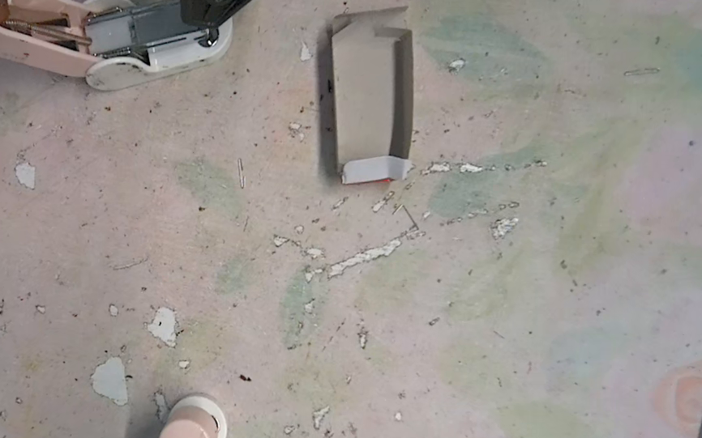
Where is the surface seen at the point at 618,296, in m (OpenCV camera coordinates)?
(0.105, 0.034, 0.267)

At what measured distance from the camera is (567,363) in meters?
0.261

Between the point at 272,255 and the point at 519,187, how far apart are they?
0.348ft

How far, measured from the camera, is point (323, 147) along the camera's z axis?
0.838ft

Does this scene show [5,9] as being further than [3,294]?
No

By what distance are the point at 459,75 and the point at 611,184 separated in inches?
2.94

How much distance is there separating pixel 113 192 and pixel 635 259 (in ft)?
0.735

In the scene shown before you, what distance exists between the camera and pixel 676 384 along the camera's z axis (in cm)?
26.7

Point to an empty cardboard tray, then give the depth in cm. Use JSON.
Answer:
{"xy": [371, 95], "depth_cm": 26.0}

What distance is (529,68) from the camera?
10.70 inches

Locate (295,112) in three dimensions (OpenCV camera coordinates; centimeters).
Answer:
(-2.7, -4.2, 25.5)

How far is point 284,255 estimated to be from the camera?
248 millimetres

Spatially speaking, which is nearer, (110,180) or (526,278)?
(110,180)

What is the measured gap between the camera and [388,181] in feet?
0.846

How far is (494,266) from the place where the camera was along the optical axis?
261mm

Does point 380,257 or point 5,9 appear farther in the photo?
point 380,257

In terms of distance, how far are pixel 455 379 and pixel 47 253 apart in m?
0.193

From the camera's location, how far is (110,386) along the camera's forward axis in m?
0.228
